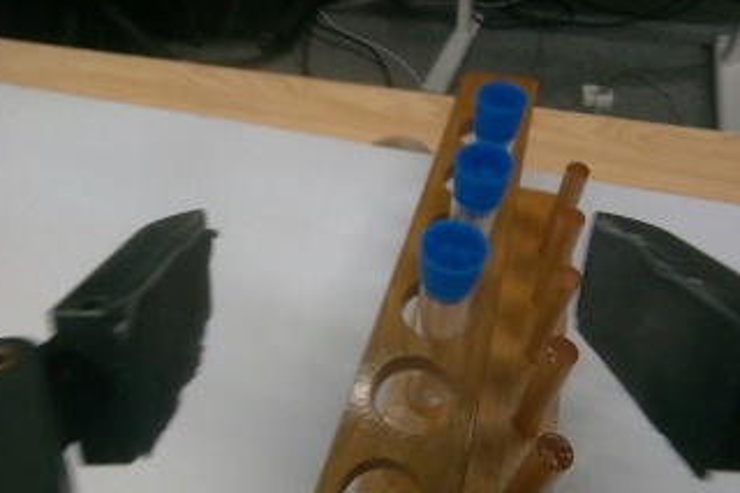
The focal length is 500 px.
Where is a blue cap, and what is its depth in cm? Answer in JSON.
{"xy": [454, 244], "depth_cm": 12.9}
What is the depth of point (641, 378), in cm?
7.8
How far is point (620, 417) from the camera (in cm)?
21.0
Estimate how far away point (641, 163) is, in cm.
34.0
